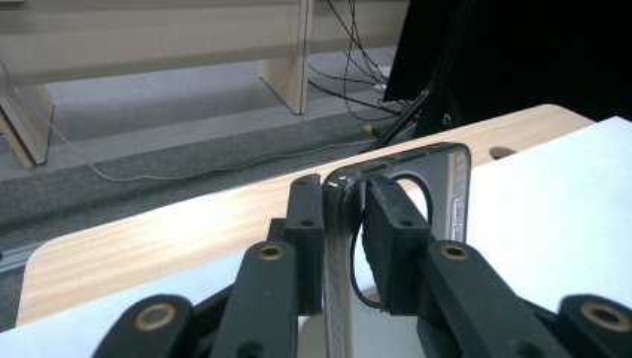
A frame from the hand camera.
Query: which one is more distant the surface at x=263, y=173 or the surface at x=134, y=245
Result: The surface at x=263, y=173.
Query: distance from camera to the surface at x=593, y=291? Round it. Write numbers in words.
Result: Twenty-seven centimetres.
Query: In this picture, how far from the camera is the surface at x=476, y=167? Round it. Write numbers in words.
Result: Thirty-nine centimetres.
Query: Could you check if the surface at x=48, y=190 is closer to the camera than 71 centimetres?
Result: No.
Query: Compute the depth of the surface at x=21, y=311 in camera coordinates. Round it. Write numbers in words.
Result: Twenty-five centimetres.
Query: How far away from the viewer does the surface at x=111, y=82 sit? Round it. Write numbers in words.
Result: One hundred ninety-seven centimetres.
Query: Estimate, in the real 3D scene, the distance from the surface at x=134, y=245 to the surface at x=48, y=190. Round it. Write numbers in words.
Result: One hundred thirty-two centimetres.
Query: distance the surface at x=593, y=291 and the surface at x=21, y=311
Round it. Write numbers in words.
Result: Forty-six centimetres.
